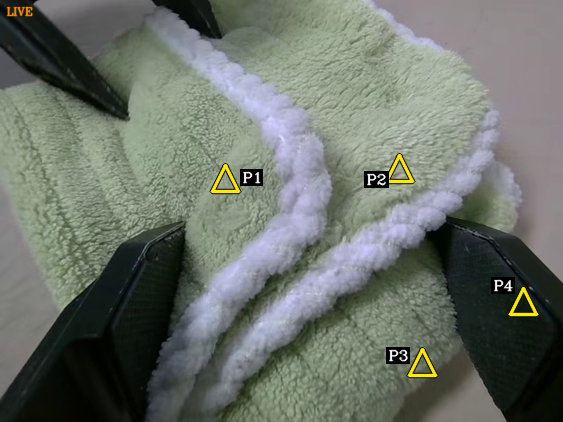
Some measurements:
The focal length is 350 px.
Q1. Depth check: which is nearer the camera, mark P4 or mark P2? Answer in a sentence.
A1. Pretty sure it's mark P4.

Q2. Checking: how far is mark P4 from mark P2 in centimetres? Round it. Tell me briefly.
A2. Estimated: 4 centimetres.

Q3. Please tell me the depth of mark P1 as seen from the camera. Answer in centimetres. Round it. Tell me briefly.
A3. Depth: 9 centimetres.

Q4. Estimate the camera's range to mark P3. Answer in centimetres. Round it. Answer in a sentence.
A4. The depth is 8 centimetres.

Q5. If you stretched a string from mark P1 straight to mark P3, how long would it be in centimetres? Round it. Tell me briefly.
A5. Around 6 centimetres.

